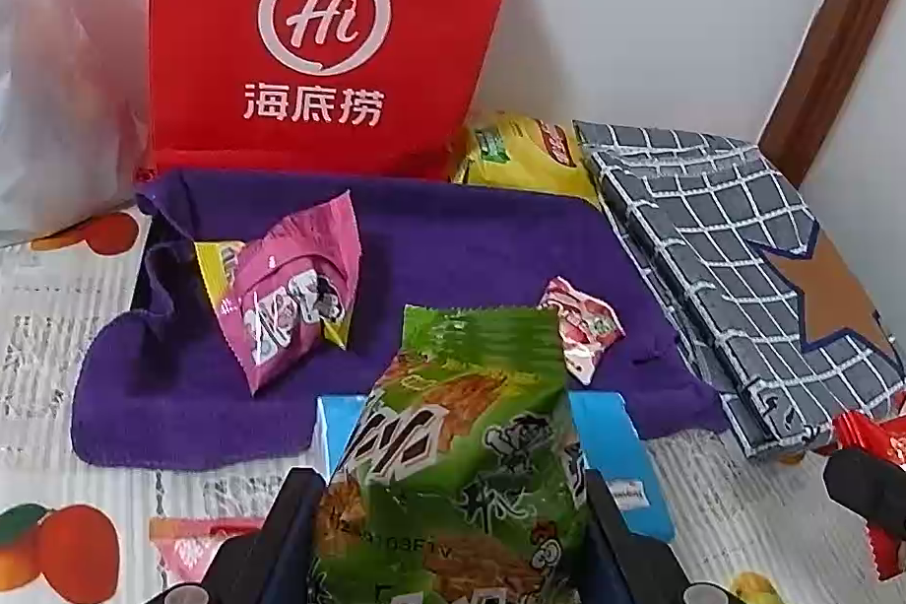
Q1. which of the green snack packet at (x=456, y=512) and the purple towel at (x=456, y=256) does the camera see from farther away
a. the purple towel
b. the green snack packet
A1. a. the purple towel

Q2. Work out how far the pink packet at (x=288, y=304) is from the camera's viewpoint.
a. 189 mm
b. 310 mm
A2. b. 310 mm

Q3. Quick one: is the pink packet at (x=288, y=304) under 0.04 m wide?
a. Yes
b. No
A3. b. No

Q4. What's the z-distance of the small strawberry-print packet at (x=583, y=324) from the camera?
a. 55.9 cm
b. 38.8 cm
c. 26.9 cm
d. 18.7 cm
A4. b. 38.8 cm

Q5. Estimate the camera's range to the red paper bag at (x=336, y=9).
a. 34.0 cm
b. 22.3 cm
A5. a. 34.0 cm

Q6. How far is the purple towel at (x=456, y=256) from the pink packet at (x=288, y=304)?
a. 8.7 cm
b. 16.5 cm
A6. b. 16.5 cm

